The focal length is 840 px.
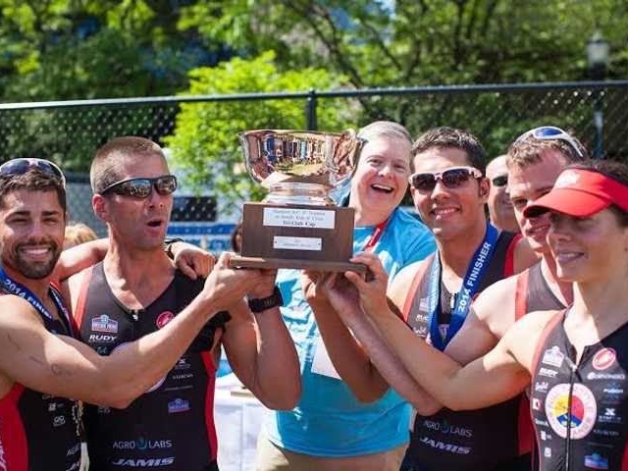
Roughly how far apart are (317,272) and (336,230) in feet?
1.04

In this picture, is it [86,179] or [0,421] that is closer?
[0,421]

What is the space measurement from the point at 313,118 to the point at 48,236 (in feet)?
10.4

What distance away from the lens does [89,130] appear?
8735 mm

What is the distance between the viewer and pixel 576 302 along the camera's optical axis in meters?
2.60

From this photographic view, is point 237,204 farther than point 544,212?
Yes

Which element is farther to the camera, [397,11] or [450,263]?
[397,11]

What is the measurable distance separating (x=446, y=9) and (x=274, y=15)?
3.25 m

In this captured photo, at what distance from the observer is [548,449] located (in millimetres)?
2552

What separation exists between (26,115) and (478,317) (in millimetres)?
7135

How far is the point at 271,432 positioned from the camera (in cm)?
411

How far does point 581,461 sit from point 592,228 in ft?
2.24

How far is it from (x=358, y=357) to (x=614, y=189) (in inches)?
49.3

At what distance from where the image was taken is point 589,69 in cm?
1327

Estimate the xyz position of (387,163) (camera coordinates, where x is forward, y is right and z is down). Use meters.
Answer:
(4.24, 0.37, -0.36)

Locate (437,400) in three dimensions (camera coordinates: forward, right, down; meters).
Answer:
(2.97, 0.43, 0.58)

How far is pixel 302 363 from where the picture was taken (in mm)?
3961

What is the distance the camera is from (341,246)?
2879mm

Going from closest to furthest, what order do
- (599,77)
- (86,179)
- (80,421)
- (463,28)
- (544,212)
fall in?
(544,212) < (80,421) < (86,179) < (599,77) < (463,28)

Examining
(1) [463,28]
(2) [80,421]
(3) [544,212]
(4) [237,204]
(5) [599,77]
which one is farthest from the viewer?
(1) [463,28]

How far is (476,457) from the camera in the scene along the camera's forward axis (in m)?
3.05

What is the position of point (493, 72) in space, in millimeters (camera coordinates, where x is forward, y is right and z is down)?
(14638, 3118, -2845)

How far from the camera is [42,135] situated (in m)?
8.95
